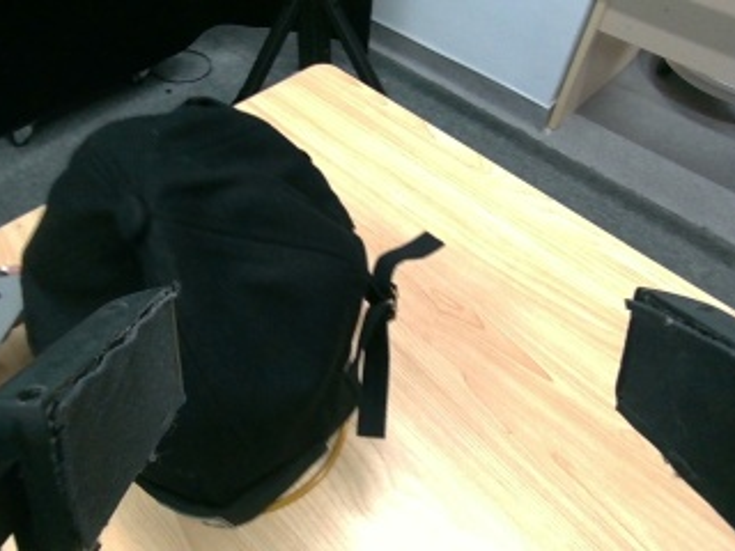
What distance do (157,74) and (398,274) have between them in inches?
63.23

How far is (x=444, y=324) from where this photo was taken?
17.91 inches

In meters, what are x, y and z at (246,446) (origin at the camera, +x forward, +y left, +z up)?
(0.222, 0.054, -0.077)

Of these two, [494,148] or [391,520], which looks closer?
[391,520]

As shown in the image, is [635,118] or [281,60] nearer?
[635,118]

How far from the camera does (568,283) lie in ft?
1.606

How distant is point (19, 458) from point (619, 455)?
428 millimetres

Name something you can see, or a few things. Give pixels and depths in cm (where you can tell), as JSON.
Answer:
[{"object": "cap", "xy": [217, 311], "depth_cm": 21.0}, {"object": "yellow ring", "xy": [322, 476]}]

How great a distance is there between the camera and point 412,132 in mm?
614

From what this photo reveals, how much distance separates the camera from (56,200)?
0.219 metres

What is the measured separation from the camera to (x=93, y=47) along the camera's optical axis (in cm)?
142.3

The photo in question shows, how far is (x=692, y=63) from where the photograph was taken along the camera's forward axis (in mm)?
1213

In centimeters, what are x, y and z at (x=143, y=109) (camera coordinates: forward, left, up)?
(160.1, 73.0, 54.3)

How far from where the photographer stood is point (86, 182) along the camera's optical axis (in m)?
0.214

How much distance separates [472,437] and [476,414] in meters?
0.020

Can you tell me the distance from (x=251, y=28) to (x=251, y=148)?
6.309ft

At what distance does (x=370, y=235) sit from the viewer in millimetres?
513

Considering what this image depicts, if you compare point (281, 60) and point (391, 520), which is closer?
point (391, 520)
